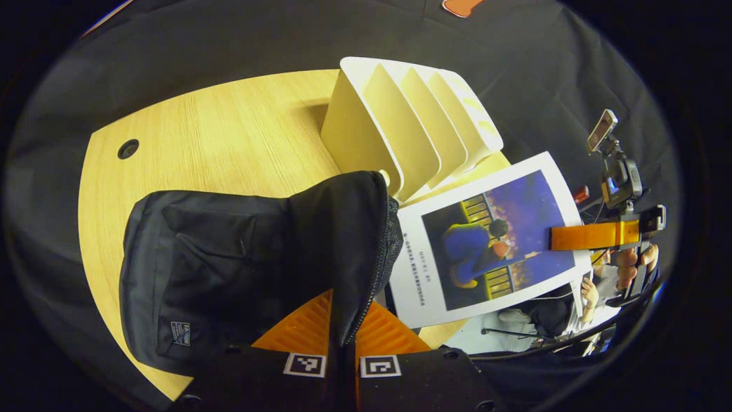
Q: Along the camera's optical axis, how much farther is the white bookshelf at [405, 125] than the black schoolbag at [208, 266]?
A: ~121 mm
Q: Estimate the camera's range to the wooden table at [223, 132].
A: ~351 mm
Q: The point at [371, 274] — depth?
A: ~112 mm
